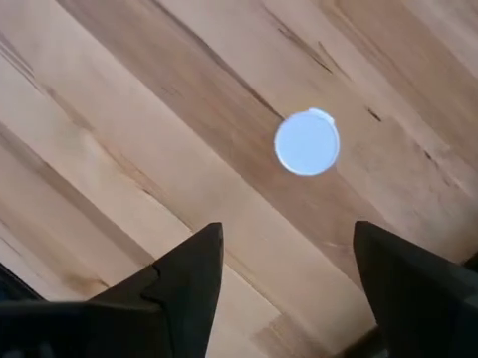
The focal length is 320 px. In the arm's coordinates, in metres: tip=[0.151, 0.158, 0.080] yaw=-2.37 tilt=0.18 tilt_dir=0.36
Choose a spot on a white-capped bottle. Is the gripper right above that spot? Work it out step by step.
White-capped bottle: pixel (307, 142)
Where the gripper would land: (306, 166)
Offset right in the picture: about 0.002 m
Offset up in the picture: about 0.025 m
Picture right, in the arm's axes = (cos(yaw), sin(yaw)) = (cos(-2.37), sin(-2.37)) = (-0.717, -0.697)
Picture up, in the arm's axes = (-sin(yaw), cos(yaw)) = (0.697, -0.717)
Move = offset right * picture right + offset up * picture up = 0.002 * (-0.717, -0.697) + 0.025 * (0.697, -0.717) = (0.016, -0.019) m
Goal = tip + move = (0.151, 0.158) + (0.016, -0.019) = (0.167, 0.139) m
Distance to move = sqrt(0.016^2 + (-0.019)^2) = 0.025 m
Lined up (within 0.02 m)? 0.025 >= 0.02, so no
